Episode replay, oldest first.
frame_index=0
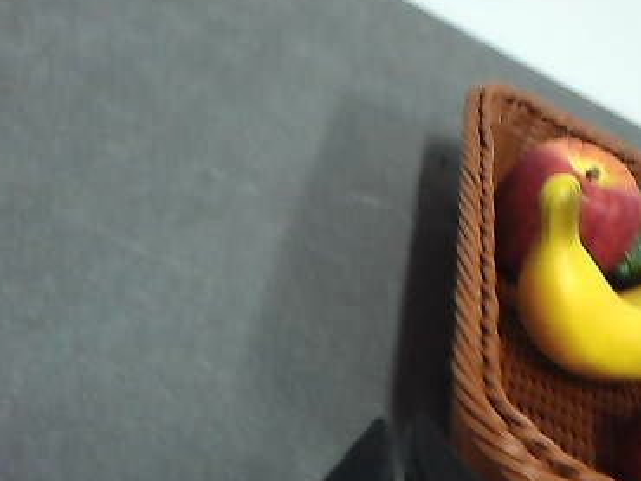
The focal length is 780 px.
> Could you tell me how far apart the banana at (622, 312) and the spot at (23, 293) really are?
22.8 centimetres
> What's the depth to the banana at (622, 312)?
31.7 centimetres
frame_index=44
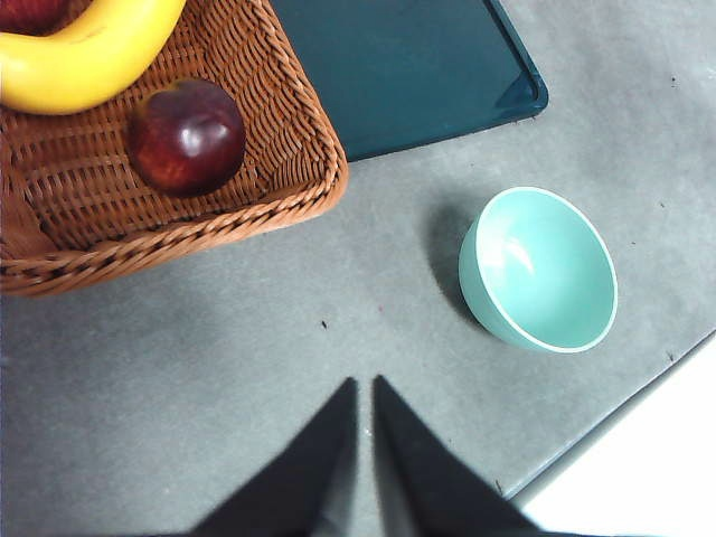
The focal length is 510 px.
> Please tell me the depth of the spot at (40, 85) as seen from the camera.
25.3 centimetres
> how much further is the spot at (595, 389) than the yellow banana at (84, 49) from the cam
13.5 centimetres
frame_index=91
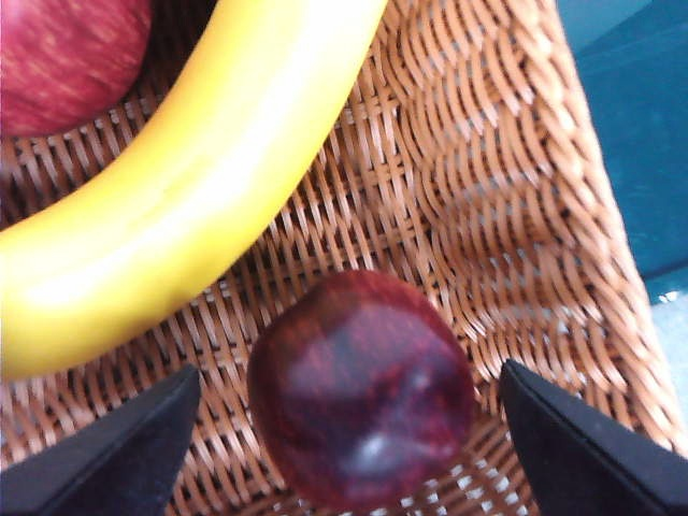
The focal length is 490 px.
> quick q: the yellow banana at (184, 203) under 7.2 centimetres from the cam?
No
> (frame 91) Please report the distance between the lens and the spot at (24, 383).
16.7 centimetres
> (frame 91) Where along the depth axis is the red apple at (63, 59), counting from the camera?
11.4 centimetres
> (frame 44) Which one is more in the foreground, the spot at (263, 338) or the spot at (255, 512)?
The spot at (255, 512)
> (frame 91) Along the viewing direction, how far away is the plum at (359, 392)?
11.1 centimetres
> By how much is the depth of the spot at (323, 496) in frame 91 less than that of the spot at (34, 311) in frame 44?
15.5 centimetres
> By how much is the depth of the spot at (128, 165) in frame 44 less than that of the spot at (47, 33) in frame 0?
9.6 centimetres
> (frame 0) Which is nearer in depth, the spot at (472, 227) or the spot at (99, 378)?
The spot at (99, 378)
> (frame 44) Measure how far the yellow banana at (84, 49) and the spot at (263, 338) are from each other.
18.6 centimetres
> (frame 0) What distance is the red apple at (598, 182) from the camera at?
35.6 centimetres
